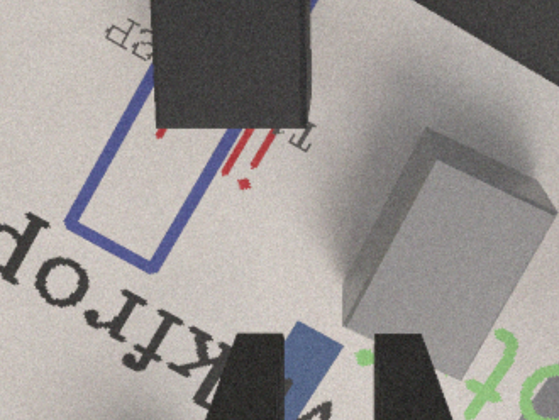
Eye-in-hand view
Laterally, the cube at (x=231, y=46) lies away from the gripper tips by 2.3 centimeters to the left.
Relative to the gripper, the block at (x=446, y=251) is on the right.
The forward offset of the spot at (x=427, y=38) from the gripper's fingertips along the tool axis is 11.2 centimeters.
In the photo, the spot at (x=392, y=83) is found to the right of the gripper.
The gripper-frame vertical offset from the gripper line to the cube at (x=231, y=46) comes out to 4.4 centimeters up.
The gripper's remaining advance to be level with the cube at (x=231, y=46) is 7.6 centimeters.
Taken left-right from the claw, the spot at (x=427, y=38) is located 2.7 centimeters to the right.
